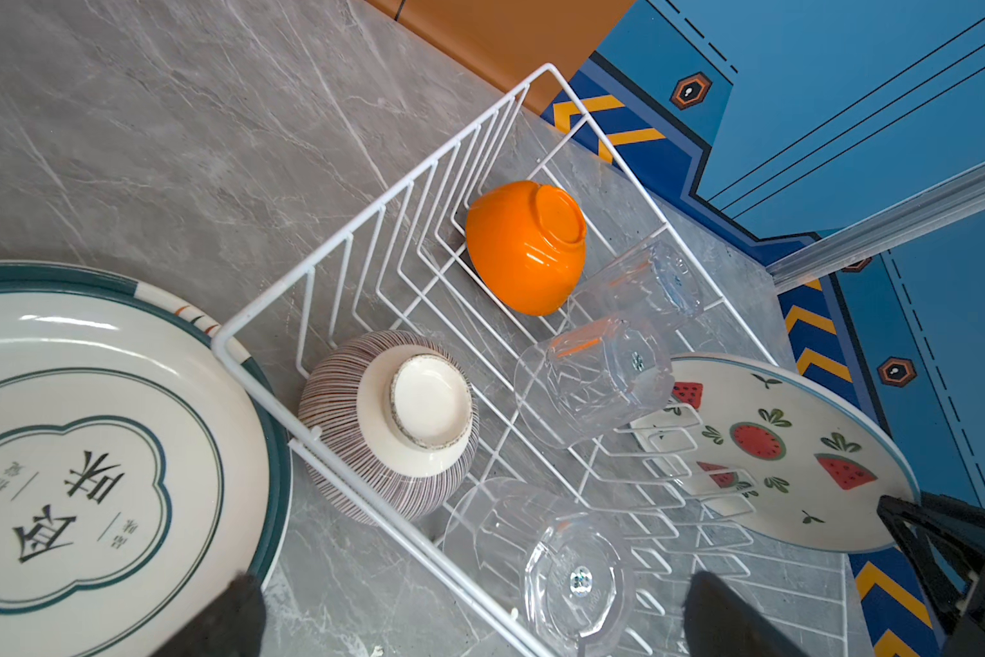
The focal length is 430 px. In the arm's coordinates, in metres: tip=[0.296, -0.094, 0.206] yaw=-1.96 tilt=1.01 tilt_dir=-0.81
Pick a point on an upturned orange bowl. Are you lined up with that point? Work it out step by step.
Upturned orange bowl: at (525, 246)
Where the gripper would land, going straight down: (284, 577)
Error right in the image ≈ 0.124 m
Error up in the image ≈ 0.213 m
Image right, in the arm's axes = (cos(yaw), sin(yaw)) = (cos(-1.96), sin(-1.96)) = (-0.379, -0.925)
Image up, in the arm's axes = (-sin(yaw), cos(yaw)) = (0.925, -0.379)
Move = error right × image right + error up × image up = 0.124 × (-0.379, -0.925) + 0.213 × (0.925, -0.379) = (0.150, -0.195) m
Target = tip + move = (0.296, -0.094) + (0.150, -0.195) = (0.446, -0.289) m
Distance to move = √(0.150² + (-0.195)²) = 0.246 m
Lined up (within 0.02 m)? 0.246 ≥ 0.02, so no
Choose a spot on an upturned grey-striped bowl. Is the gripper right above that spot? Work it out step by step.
Upturned grey-striped bowl: at (398, 420)
Where the gripper would land, going straight down: (284, 577)
Error right in the image ≈ 0.024 m
Error up in the image ≈ 0.067 m
Image right, in the arm's axes = (cos(yaw), sin(yaw)) = (cos(-1.96), sin(-1.96)) = (-0.379, -0.925)
Image up, in the arm's axes = (-sin(yaw), cos(yaw)) = (0.925, -0.379)
Move = error right × image right + error up × image up = 0.024 × (-0.379, -0.925) + 0.067 × (0.925, -0.379) = (0.053, -0.048) m
Target = tip + move = (0.296, -0.094) + (0.053, -0.048) = (0.349, -0.142) m
Distance to move = √(0.053² + (-0.048)²) = 0.072 m
Lined up (within 0.02 m)? 0.072 ≥ 0.02, so no
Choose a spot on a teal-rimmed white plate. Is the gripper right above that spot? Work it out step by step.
Teal-rimmed white plate: at (56, 460)
Where the gripper would land, going straight down: (284, 577)
Error right in the image ≈ -0.106 m
Error up in the image ≈ 0.046 m
Image right, in the arm's axes = (cos(yaw), sin(yaw)) = (cos(-1.96), sin(-1.96)) = (-0.379, -0.925)
Image up, in the arm's axes = (-sin(yaw), cos(yaw)) = (0.925, -0.379)
Move = error right × image right + error up × image up = -0.106 × (-0.379, -0.925) + 0.046 × (0.925, -0.379) = (0.083, 0.081) m
Target = tip + move = (0.296, -0.094) + (0.083, 0.081) = (0.379, -0.013) m
Distance to move = √(0.083² + 0.081²) = 0.116 m
Lined up (within 0.02 m)? 0.116 ≥ 0.02, so no
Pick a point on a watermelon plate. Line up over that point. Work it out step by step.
Watermelon plate: at (779, 453)
Where the gripper would land, going straight down: (284, 577)
Error right in the image ≈ 0.323 m
Error up in the image ≈ 0.075 m
Image right, in the arm's axes = (cos(yaw), sin(yaw)) = (cos(-1.96), sin(-1.96)) = (-0.379, -0.925)
Image up, in the arm's axes = (-sin(yaw), cos(yaw)) = (0.925, -0.379)
Move = error right × image right + error up × image up = 0.323 × (-0.379, -0.925) + 0.075 × (0.925, -0.379) = (-0.053, -0.327) m
Target = tip + move = (0.296, -0.094) + (-0.053, -0.327) = (0.243, -0.421) m
Distance to move = √((-0.053)² + (-0.327)²) = 0.331 m
Lined up before the move (within 0.02 m)? 0.331 ≥ 0.02, so no
